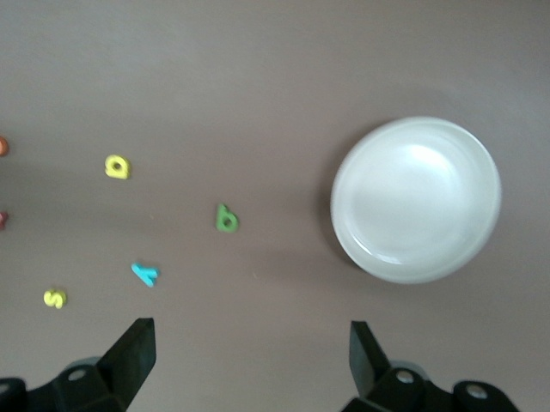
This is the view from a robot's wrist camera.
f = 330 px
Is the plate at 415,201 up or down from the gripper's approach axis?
Up.
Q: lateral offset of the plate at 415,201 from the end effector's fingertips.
18.4 centimeters to the right.
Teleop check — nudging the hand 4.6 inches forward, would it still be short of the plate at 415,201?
Yes.
